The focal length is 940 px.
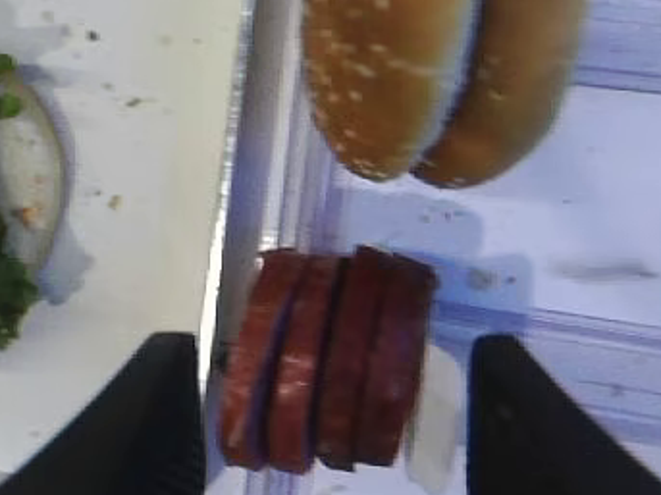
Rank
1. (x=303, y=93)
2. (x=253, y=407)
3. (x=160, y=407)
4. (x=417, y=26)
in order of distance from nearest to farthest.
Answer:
1. (x=160, y=407)
2. (x=417, y=26)
3. (x=253, y=407)
4. (x=303, y=93)

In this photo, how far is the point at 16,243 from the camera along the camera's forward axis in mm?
312

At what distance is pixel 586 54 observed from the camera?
11.05 inches

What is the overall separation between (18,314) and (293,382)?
4.27 inches

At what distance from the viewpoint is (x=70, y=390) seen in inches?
13.14

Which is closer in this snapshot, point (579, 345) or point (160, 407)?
point (160, 407)

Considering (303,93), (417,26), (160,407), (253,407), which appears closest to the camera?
(160,407)

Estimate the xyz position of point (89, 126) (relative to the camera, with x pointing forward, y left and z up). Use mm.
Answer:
(312, 80, 40)

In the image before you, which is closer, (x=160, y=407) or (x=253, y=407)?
(x=160, y=407)

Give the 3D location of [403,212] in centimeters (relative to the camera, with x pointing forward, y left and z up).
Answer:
(30.2, -2.4, 1.1)

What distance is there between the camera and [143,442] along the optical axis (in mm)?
94

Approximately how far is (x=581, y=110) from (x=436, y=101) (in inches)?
3.87

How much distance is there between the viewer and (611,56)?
0.918 ft

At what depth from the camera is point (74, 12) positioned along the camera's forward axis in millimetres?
304

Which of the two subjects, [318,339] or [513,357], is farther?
[318,339]

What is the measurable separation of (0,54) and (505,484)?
0.764 ft

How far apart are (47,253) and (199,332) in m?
0.058

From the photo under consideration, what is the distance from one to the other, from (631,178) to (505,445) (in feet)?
0.673

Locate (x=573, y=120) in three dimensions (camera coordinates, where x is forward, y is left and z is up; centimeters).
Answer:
(28.6, -7.5, 3.9)

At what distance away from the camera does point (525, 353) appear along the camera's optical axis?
0.360 feet

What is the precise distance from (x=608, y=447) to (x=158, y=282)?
242 millimetres

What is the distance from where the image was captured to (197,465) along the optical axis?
119mm

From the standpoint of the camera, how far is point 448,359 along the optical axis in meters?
0.257
